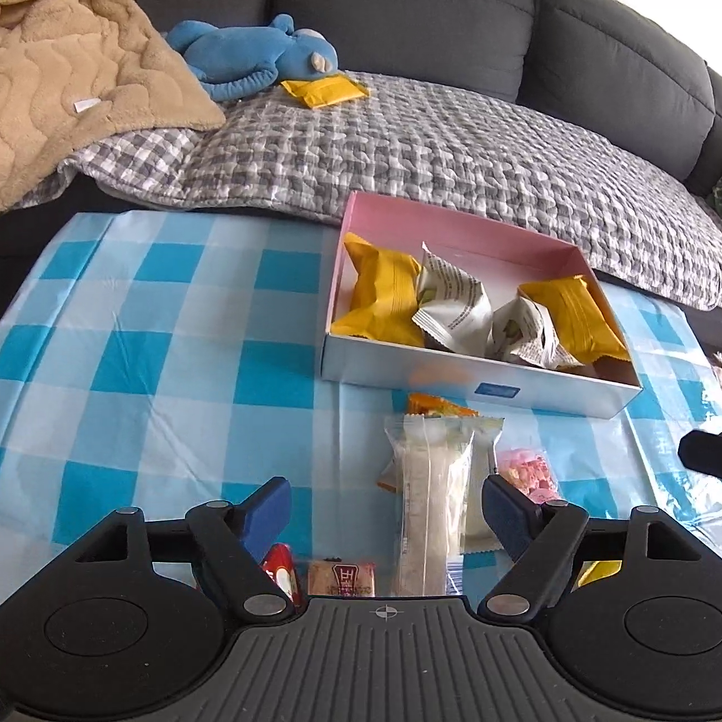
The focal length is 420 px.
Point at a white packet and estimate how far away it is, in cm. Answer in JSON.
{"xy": [453, 314], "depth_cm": 28.6}
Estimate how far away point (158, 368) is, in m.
0.265
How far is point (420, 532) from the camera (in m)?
0.208
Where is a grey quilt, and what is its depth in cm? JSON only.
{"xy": [469, 151], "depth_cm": 44.3}
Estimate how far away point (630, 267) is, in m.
0.461
